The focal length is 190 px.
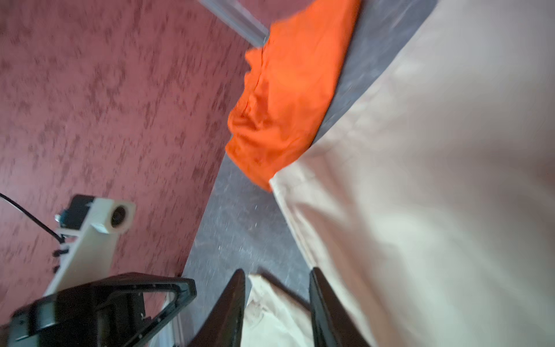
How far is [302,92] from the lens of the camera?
0.311 m

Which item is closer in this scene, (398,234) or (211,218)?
(398,234)

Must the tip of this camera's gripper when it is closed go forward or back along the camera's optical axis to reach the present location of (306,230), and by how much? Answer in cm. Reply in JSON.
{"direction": "forward", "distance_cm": 9.3}

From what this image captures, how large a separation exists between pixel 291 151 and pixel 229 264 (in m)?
0.242

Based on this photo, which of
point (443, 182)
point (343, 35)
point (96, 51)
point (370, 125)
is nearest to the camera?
point (443, 182)

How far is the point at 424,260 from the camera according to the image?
5.95 inches

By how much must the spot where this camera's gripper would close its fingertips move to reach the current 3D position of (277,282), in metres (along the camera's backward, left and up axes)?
(-0.171, -0.005, -0.094)

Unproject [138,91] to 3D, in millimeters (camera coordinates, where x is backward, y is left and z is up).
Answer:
(-467, 324, 171)

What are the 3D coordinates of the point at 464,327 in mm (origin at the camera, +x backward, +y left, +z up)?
(-127, -124, -97)

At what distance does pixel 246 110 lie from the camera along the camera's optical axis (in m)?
0.437

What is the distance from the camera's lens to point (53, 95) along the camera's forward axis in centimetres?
39.9

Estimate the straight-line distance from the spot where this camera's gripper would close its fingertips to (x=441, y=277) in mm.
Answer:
132

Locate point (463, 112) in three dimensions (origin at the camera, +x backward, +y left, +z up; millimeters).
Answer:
(-156, -151, 42)

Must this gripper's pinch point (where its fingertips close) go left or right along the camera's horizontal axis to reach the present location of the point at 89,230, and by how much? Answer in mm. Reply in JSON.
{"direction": "left", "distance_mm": 172}

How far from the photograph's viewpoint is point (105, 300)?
163 millimetres

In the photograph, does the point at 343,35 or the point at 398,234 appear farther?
the point at 343,35

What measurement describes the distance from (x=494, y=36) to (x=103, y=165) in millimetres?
662

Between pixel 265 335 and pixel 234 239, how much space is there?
159 millimetres

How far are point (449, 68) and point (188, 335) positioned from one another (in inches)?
23.74

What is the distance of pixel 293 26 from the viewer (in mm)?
340

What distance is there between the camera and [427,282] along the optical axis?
147mm

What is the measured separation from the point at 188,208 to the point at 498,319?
61.5 centimetres

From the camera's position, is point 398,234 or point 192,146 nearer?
point 398,234

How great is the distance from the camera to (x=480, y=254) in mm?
130

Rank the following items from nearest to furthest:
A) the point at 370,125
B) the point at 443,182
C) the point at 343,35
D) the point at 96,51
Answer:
the point at 443,182, the point at 370,125, the point at 343,35, the point at 96,51

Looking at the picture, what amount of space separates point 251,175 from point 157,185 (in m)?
0.325

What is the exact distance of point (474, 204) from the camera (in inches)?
5.42
